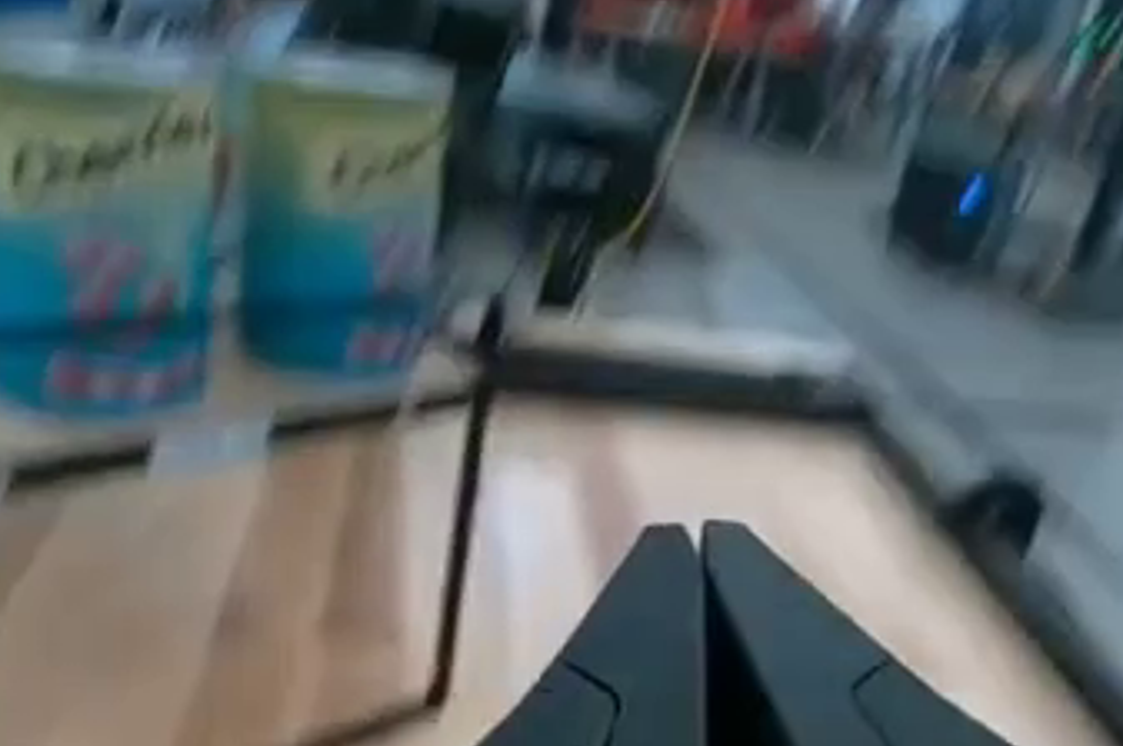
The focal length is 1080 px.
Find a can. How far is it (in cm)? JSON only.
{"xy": [348, 104], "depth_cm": 32.8}
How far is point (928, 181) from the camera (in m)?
4.824
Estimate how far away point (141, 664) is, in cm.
43.9
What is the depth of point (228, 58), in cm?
33.8
